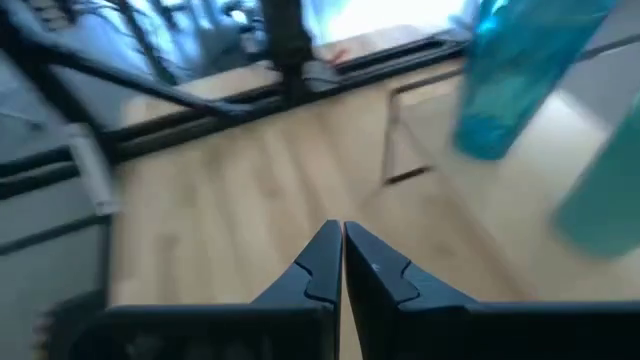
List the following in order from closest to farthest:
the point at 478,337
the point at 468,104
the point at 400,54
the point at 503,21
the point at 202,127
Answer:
the point at 478,337 < the point at 503,21 < the point at 468,104 < the point at 202,127 < the point at 400,54

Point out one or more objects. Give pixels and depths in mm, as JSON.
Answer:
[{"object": "cup", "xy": [610, 200], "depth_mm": 227}, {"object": "tumbler", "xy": [520, 81], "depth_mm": 268}]

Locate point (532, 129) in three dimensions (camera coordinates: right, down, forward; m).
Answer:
(0.247, -0.060, 0.374)

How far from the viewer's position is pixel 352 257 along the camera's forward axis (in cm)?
8.6

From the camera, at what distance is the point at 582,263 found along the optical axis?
27.8 centimetres

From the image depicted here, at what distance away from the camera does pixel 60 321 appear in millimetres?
434

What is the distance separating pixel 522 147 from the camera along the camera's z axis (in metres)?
0.359

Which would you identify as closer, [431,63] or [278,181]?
[278,181]

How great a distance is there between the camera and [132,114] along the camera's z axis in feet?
2.233

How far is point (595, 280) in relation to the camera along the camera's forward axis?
26.9cm

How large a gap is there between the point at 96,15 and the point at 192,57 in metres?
0.923

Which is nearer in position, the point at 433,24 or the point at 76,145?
the point at 76,145

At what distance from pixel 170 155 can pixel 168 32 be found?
8.013 ft

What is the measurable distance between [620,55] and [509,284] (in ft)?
5.061

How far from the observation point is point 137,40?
4.890 ft

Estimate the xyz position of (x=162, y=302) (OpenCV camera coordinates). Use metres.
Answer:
(-0.213, 0.164, 0.437)

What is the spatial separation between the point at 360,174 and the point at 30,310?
20.35 inches

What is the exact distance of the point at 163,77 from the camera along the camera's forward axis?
1620 millimetres
